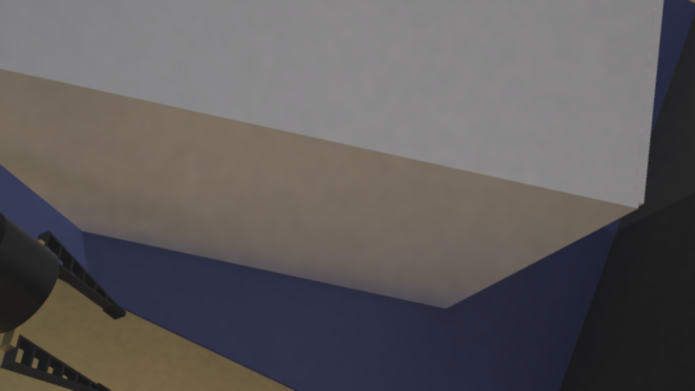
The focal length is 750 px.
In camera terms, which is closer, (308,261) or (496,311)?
(308,261)

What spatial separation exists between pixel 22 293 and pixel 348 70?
1.081ft

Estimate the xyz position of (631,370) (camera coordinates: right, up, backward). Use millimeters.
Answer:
(290, -178, -768)

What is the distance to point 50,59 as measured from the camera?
43.4cm

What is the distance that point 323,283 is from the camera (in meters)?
0.954

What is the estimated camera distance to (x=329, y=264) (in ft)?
2.706

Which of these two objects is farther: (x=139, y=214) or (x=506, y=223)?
(x=139, y=214)

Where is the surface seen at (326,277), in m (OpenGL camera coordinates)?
(-0.025, -0.099, -0.909)

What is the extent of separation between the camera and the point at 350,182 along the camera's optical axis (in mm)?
508

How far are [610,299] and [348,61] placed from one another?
60.2 cm

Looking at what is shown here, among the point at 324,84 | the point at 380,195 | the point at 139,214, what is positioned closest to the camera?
the point at 324,84

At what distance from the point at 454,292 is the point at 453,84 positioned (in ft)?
1.399

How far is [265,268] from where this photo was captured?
93.5 centimetres

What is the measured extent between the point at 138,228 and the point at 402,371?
0.363m

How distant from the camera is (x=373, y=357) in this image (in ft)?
3.071

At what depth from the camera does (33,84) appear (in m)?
0.444

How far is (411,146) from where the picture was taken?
0.439m

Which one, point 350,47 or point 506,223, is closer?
point 350,47

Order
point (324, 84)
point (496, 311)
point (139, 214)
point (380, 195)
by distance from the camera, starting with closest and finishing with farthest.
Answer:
point (324, 84), point (380, 195), point (139, 214), point (496, 311)

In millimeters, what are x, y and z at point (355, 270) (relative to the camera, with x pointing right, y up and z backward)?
(9, -82, -824)

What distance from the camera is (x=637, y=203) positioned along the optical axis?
44.1 centimetres

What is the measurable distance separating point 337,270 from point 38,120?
41.1 cm

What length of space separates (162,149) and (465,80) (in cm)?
21.4
